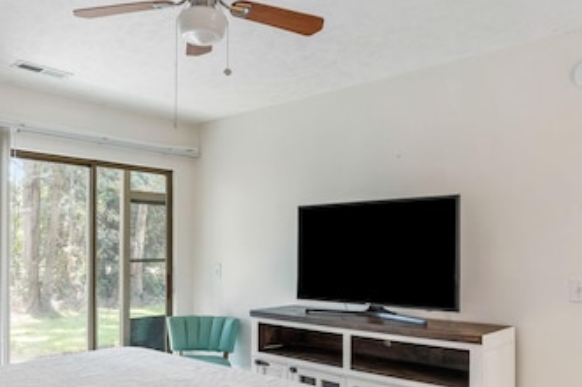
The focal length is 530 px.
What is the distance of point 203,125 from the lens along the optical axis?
189 inches

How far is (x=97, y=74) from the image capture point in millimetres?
3415

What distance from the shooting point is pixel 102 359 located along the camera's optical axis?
255 centimetres

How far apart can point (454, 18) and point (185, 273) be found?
9.90 feet

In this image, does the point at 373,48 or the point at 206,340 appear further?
the point at 206,340

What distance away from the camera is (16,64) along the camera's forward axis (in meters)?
3.20

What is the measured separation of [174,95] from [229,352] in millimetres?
2036

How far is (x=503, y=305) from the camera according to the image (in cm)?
302

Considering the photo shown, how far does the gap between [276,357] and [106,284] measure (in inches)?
64.0

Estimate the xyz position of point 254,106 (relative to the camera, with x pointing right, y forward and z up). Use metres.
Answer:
(-0.31, 4.28, 0.67)

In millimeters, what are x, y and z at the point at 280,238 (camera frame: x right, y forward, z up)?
(-96, 4124, -365)

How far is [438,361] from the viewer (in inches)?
122

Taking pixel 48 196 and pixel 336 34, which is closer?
pixel 336 34

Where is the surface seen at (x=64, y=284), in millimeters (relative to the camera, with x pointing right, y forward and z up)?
(-1718, 3789, -686)

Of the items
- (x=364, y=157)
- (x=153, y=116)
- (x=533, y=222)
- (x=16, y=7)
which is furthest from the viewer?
(x=153, y=116)

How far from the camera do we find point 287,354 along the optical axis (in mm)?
3335

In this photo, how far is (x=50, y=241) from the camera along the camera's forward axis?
12.3 feet

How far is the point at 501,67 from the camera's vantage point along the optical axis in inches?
125

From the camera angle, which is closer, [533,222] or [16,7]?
[16,7]

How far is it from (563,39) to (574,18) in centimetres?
19

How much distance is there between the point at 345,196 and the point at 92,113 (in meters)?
2.04

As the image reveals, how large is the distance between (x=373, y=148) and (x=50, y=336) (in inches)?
106

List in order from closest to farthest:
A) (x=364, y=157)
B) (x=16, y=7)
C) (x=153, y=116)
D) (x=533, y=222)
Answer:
1. (x=16, y=7)
2. (x=533, y=222)
3. (x=364, y=157)
4. (x=153, y=116)
